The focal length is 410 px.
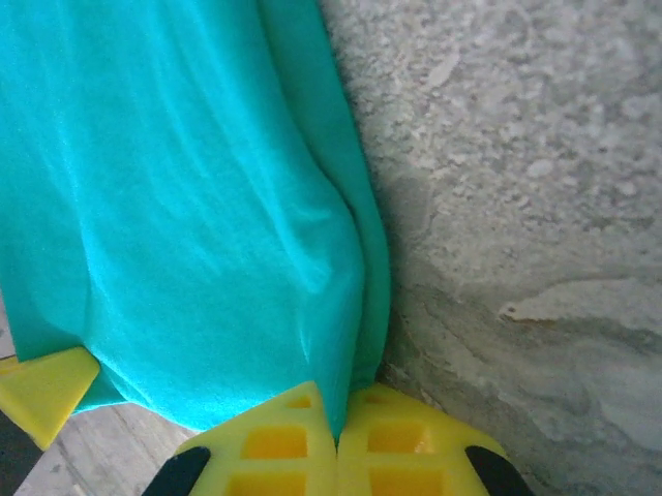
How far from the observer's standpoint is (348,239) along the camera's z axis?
0.08m

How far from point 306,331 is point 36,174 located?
143 mm

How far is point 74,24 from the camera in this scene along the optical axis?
0.11m

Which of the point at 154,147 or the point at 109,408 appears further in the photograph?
the point at 109,408

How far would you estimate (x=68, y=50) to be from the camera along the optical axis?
0.12 m

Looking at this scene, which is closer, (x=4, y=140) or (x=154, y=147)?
(x=154, y=147)

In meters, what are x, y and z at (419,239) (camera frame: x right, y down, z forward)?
(0.016, -0.002, 0.073)

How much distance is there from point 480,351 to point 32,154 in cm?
17.8

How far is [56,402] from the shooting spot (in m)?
0.17

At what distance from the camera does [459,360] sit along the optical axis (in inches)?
2.95

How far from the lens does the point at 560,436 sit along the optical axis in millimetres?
66

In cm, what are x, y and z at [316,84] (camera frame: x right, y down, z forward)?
(-0.3, -3.0, 7.4)

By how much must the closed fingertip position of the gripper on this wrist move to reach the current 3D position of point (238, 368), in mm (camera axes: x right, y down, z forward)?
(-29, 0, 26)

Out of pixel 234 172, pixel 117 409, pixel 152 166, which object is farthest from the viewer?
pixel 117 409

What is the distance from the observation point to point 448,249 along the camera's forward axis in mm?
70

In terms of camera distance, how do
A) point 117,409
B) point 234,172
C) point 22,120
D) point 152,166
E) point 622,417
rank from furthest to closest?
1. point 117,409
2. point 22,120
3. point 152,166
4. point 234,172
5. point 622,417

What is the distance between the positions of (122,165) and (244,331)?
62 mm

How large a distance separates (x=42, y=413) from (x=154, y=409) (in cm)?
4.4

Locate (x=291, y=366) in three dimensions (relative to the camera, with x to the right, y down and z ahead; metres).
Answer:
(-0.011, 0.031, 0.105)

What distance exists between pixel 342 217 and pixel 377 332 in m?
0.02

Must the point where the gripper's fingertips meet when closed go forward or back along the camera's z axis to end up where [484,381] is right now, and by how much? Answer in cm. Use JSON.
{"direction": "back", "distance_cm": 2.1}

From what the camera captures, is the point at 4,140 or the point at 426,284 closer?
the point at 426,284

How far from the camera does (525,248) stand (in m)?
0.06

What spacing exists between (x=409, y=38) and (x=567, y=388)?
6.0 cm

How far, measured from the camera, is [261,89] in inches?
2.94

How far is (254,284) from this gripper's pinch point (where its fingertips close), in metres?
0.04

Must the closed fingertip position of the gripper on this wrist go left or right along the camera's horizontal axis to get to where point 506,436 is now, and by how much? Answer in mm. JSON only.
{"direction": "right", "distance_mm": 31}
